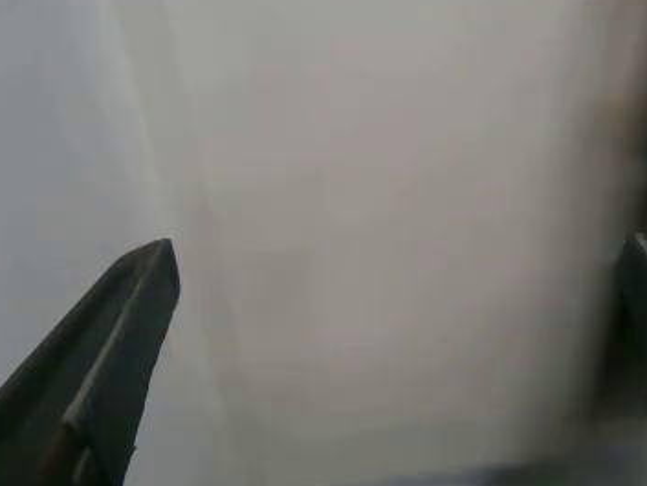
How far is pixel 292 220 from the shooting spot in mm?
538

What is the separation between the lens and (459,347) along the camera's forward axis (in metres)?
0.64

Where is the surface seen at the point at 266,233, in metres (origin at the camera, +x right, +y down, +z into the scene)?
(-0.051, -0.008, 0.545)

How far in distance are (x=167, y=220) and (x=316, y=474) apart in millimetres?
402

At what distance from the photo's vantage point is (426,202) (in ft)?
1.75

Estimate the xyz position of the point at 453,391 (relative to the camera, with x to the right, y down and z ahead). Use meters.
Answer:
(0.150, 0.172, 0.675)

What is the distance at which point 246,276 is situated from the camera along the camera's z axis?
1.833 ft

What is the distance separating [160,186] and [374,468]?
463mm

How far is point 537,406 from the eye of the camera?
27.98 inches

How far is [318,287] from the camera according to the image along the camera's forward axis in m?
0.57

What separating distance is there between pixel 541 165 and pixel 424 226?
0.382 ft

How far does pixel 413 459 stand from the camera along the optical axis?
75.4cm

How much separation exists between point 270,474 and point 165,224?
374 mm

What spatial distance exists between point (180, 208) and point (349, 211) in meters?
0.15

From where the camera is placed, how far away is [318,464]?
0.74 m

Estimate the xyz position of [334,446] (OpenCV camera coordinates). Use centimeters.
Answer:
(1.3, 25.0, 71.6)

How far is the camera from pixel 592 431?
772mm

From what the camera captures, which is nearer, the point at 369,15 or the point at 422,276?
the point at 369,15

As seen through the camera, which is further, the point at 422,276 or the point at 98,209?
the point at 422,276

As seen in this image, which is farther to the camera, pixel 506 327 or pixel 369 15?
pixel 506 327

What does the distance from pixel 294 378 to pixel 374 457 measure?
190 mm
